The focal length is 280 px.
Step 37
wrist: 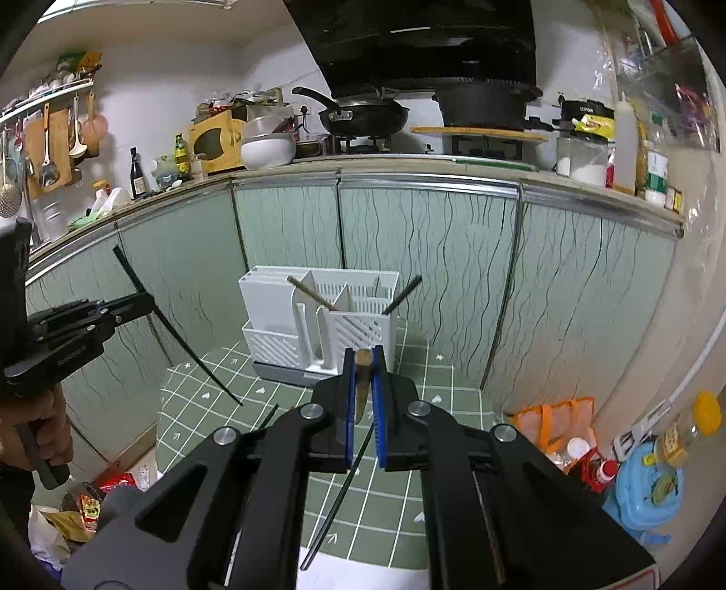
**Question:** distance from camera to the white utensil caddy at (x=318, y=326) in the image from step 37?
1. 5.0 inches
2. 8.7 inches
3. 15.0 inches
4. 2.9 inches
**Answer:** 3. 15.0 inches

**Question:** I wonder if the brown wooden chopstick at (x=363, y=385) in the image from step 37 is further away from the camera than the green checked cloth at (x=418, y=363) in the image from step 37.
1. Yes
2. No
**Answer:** 2. No

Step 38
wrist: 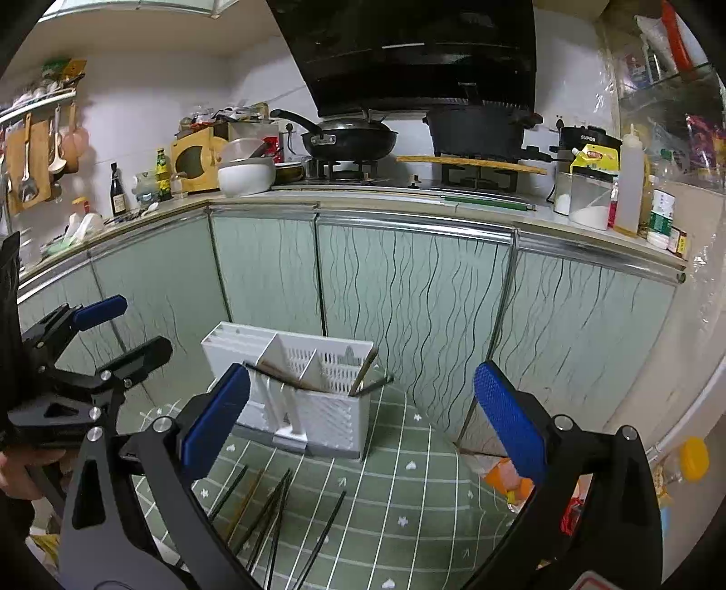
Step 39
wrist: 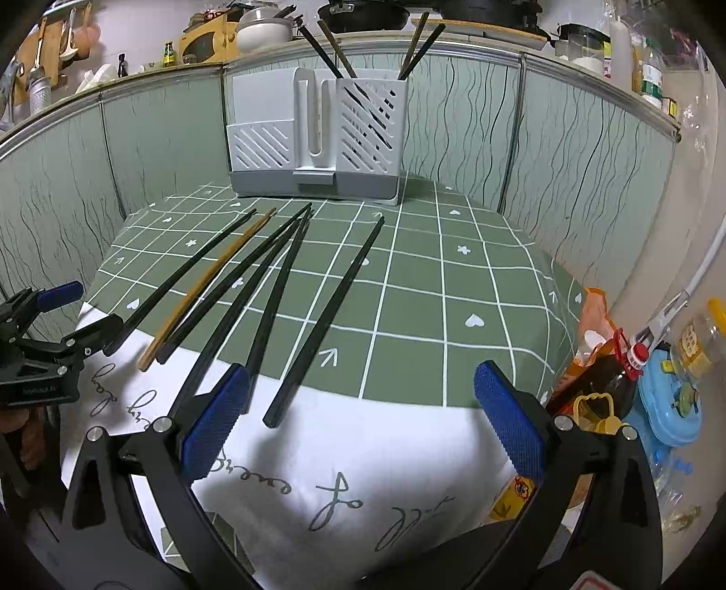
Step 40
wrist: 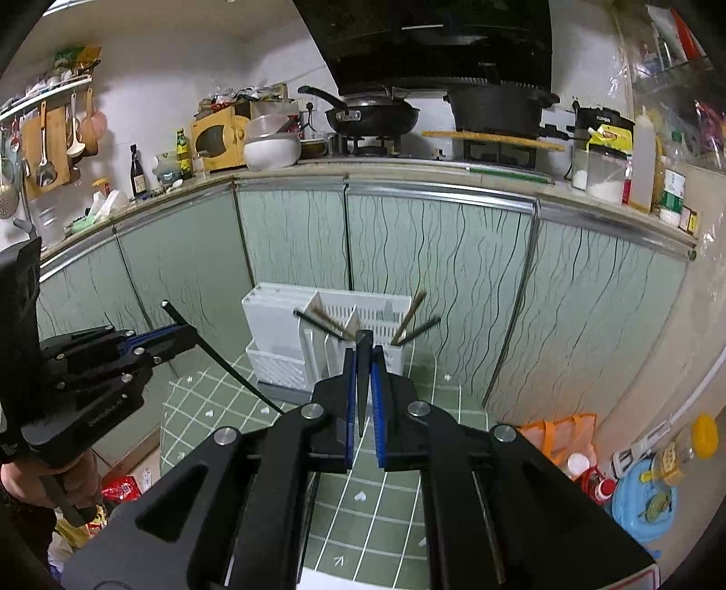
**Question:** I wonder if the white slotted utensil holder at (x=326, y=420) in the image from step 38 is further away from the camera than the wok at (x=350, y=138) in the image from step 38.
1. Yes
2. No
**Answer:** 2. No

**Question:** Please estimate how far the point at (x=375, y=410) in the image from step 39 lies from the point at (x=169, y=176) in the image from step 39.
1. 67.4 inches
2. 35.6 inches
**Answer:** 2. 35.6 inches

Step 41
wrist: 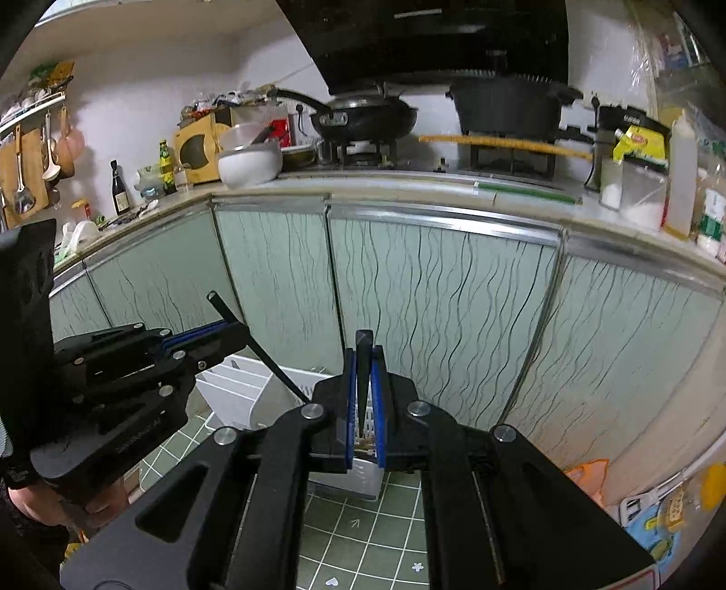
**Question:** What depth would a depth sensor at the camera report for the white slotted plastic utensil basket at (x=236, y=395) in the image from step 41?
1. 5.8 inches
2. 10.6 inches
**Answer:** 2. 10.6 inches

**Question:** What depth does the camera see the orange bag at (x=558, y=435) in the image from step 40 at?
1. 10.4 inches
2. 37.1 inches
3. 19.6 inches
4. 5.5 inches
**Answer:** 3. 19.6 inches

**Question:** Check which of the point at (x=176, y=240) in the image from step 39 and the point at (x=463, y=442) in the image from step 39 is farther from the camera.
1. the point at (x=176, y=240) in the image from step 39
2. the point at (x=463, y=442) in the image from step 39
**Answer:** 1. the point at (x=176, y=240) in the image from step 39

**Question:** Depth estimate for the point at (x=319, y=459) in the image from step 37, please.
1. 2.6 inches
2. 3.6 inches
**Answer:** 1. 2.6 inches

